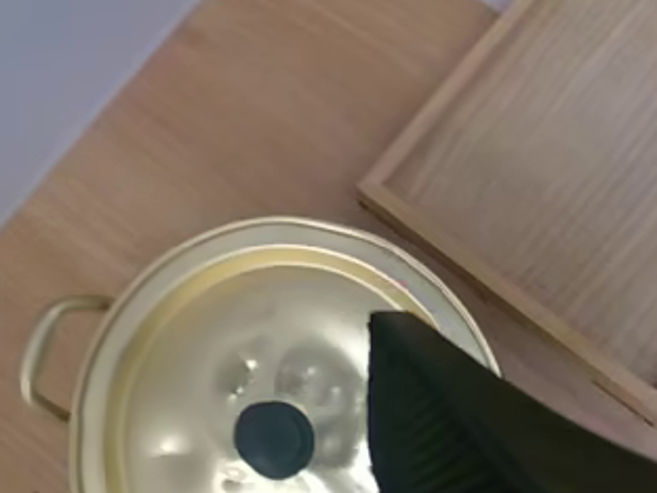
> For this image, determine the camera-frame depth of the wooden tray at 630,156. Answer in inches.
About 13.3 inches
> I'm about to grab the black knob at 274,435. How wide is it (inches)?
About 1.0 inches
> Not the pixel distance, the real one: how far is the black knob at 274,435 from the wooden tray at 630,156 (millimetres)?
About 190 millimetres
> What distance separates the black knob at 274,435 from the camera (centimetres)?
About 26.6 centimetres
